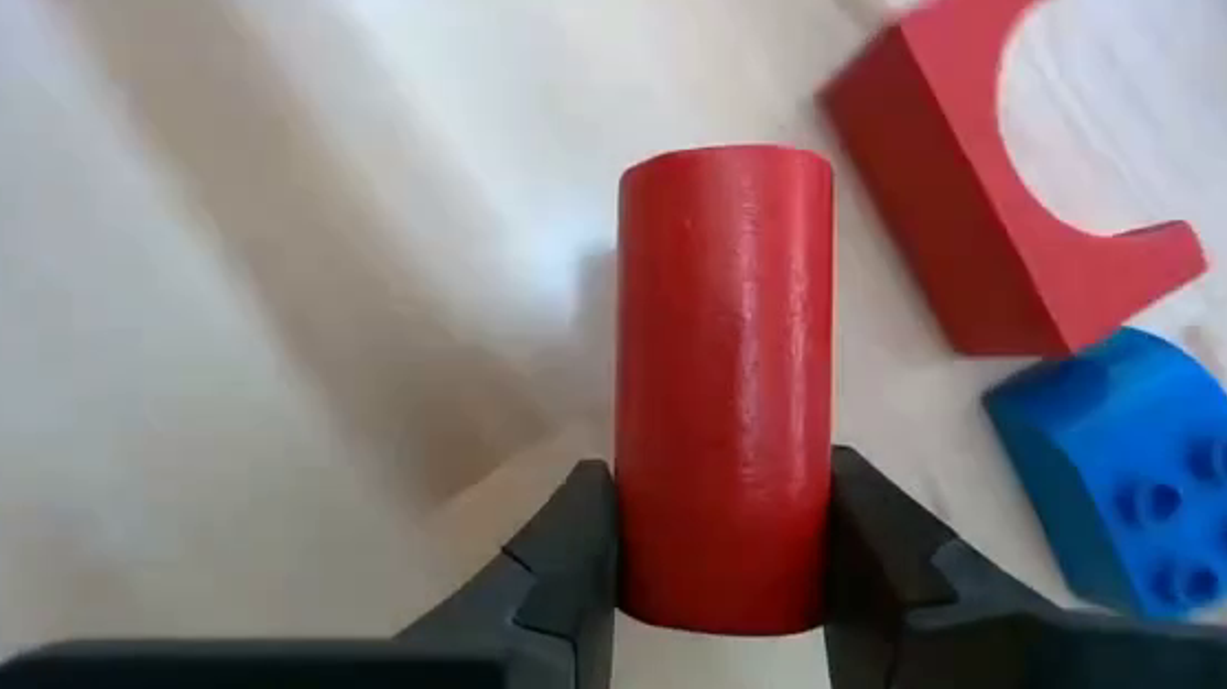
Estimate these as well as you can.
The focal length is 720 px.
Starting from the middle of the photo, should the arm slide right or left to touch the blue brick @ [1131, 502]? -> right
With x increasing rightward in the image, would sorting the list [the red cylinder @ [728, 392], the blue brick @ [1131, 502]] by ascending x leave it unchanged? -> yes
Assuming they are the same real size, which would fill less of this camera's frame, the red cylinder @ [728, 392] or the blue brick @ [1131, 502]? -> the blue brick
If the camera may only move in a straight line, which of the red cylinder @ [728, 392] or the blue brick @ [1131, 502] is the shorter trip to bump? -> the red cylinder
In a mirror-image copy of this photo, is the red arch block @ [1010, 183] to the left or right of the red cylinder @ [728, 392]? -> left
